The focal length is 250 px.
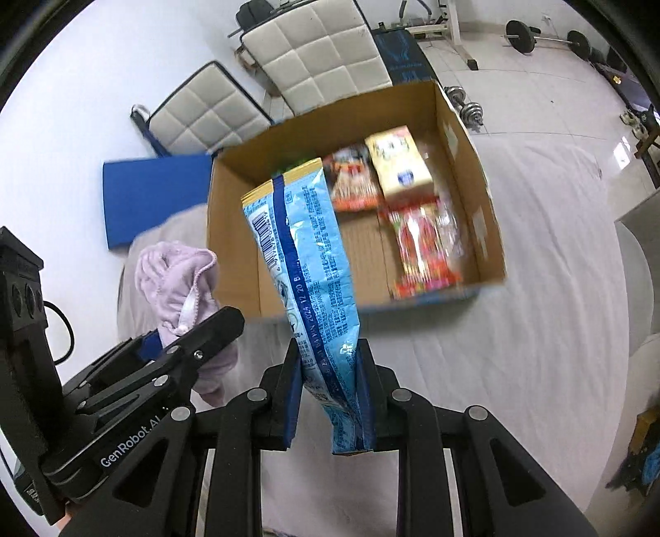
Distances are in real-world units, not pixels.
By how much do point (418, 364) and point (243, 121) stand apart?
0.933 metres

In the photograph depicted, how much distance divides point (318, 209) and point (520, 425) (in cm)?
29.4

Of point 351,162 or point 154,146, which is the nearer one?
point 351,162

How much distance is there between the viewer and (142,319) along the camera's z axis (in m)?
0.458

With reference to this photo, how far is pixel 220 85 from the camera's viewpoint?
609 mm

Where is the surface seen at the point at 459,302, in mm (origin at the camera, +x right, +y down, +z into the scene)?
(136, 27, 240)

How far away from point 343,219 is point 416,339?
17.0cm

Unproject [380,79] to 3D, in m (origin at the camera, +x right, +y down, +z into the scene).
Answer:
(0.178, -0.696, 0.683)

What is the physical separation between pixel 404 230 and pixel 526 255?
147mm

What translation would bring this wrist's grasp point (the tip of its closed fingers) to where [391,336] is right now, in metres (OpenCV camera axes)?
(0.064, 0.029, 0.133)

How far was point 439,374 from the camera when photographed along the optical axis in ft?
0.761

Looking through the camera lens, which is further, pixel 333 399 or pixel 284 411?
pixel 333 399

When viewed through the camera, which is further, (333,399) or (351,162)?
(351,162)

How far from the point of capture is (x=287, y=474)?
0.873ft

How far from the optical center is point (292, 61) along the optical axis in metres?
0.618

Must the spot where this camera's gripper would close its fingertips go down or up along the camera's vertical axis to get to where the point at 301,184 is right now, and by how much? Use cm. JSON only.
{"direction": "up", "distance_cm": 7.3}

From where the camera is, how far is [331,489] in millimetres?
239

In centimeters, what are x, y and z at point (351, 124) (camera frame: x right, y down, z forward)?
(2.7, -19.5, 28.3)

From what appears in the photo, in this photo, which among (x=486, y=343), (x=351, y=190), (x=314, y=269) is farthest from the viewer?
(x=351, y=190)

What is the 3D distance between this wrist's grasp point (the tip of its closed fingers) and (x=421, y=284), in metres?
0.161

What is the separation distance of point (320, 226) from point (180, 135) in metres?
1.007

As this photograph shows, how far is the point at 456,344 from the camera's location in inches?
9.14

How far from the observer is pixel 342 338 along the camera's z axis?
0.321 feet

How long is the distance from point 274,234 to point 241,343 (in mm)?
289

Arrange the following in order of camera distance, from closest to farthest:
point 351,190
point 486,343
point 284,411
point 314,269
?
1. point 284,411
2. point 314,269
3. point 486,343
4. point 351,190

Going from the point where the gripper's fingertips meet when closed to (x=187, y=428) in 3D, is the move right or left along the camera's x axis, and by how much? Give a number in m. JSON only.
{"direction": "left", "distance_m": 0.041}

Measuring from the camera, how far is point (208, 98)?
642 mm
